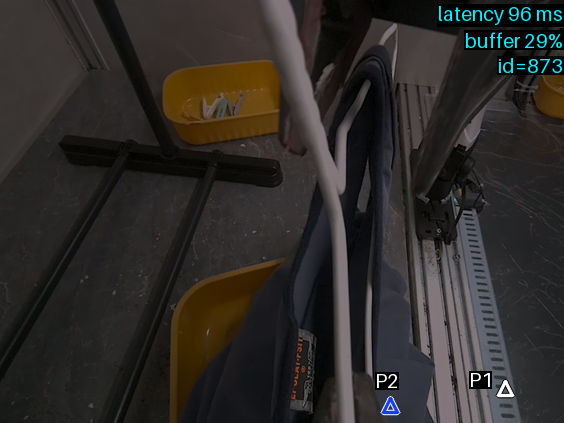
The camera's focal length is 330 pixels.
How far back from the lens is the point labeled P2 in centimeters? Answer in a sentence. It's roughly 28.7cm from the lens.
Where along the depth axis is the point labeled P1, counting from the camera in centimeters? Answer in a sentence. I'd estimate 40.6cm.
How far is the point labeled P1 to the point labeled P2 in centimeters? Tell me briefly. Just about 24.7cm.
